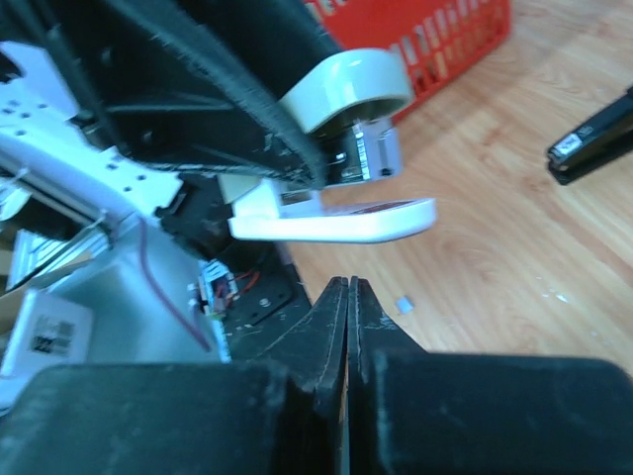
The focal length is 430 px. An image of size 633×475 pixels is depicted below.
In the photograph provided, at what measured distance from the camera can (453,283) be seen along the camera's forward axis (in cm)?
41.6

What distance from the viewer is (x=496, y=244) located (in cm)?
41.2

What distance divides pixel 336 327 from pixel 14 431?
6.8cm

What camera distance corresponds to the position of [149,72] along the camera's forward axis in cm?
14.2

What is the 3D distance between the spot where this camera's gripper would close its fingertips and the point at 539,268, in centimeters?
30.6

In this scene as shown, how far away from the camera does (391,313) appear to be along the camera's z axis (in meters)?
0.44

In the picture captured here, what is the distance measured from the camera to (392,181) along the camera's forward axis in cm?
52.5

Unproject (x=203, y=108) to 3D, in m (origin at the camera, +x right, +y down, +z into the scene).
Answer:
(-0.035, -0.040, 0.134)

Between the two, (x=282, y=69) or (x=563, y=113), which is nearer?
(x=282, y=69)

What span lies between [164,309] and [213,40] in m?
0.56

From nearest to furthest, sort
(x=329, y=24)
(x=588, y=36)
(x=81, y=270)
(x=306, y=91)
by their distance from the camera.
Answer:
(x=306, y=91), (x=329, y=24), (x=588, y=36), (x=81, y=270)

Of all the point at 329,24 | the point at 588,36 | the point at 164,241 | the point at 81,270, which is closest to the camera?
the point at 329,24

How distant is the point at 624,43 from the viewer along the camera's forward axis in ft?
1.46

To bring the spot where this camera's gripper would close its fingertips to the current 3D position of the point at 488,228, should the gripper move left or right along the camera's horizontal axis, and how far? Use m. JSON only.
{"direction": "right", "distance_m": 0.172}

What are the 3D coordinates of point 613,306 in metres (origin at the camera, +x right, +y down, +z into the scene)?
(0.246, 0.057, 0.332)

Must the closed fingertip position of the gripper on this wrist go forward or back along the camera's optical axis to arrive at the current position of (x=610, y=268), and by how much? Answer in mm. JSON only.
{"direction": "forward", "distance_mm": 196}

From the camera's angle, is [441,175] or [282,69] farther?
[441,175]

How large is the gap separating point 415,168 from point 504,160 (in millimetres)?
105

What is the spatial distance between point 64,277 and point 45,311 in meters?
0.20

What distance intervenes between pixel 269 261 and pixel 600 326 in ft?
1.21

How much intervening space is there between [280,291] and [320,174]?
402 mm

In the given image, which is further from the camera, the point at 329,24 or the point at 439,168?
the point at 439,168

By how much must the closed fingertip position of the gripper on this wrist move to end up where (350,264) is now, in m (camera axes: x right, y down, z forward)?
(0.035, 0.015, 0.346)

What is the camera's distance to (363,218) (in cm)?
12.0

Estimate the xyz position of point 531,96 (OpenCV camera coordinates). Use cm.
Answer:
(25.2, -16.5, 47.6)

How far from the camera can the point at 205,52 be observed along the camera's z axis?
0.12 meters

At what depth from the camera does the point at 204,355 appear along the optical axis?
0.54 metres
